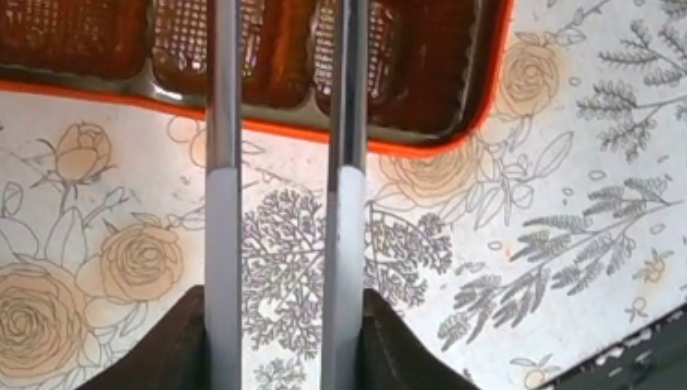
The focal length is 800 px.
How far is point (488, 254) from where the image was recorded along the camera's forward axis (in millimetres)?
296

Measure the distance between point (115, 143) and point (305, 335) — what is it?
0.307ft

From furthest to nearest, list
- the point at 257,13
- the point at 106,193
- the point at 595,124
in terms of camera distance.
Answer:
the point at 595,124 > the point at 106,193 > the point at 257,13

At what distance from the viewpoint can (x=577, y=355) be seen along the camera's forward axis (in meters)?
0.32

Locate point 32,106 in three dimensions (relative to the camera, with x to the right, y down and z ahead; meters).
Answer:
(-0.095, -0.027, 0.236)

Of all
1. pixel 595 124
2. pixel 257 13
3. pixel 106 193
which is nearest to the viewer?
pixel 257 13

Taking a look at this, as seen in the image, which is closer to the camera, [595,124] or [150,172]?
[150,172]

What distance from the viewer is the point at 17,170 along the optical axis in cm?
23.8

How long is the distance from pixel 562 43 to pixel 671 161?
0.07 metres

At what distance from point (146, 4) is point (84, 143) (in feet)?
0.19

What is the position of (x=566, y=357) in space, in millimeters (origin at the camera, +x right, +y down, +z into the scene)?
(86, 64, 315)

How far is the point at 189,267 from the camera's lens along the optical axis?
26.0cm

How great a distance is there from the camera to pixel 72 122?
24.0 centimetres

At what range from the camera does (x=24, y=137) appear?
0.24 metres

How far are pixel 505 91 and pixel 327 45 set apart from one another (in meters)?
0.09

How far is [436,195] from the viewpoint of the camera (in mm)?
284

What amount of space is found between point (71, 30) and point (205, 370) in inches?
6.00

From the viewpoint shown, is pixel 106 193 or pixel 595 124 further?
pixel 595 124

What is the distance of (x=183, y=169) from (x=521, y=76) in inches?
4.87

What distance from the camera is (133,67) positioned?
0.20m

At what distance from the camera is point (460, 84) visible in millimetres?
222

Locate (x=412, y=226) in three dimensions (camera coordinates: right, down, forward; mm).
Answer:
(24, 11, 284)
